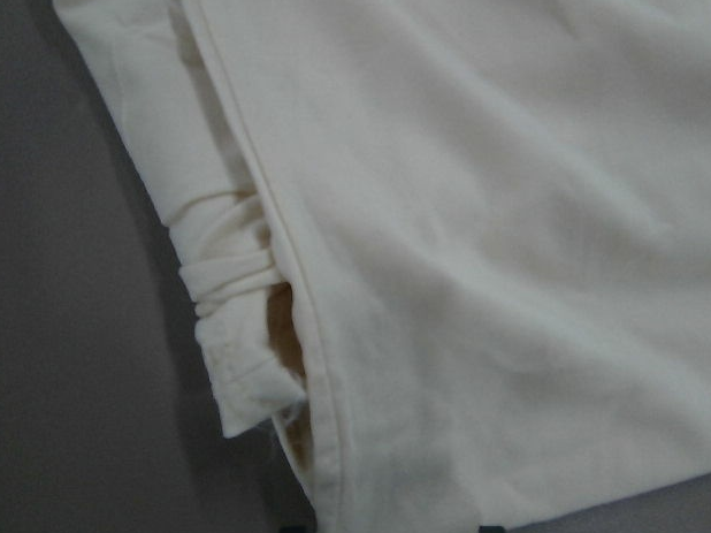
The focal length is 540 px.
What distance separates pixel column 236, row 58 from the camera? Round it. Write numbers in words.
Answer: Thirteen centimetres
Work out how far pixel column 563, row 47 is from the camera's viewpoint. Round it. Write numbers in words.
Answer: Sixteen centimetres
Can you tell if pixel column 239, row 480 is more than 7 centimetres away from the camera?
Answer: Yes
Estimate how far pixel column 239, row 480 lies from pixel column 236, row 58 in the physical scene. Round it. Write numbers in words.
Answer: Twelve centimetres
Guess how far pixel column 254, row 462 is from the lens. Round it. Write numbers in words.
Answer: Sixteen centimetres
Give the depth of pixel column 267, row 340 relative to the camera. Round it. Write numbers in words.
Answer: Twelve centimetres
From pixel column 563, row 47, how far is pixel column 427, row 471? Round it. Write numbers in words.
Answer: Thirteen centimetres
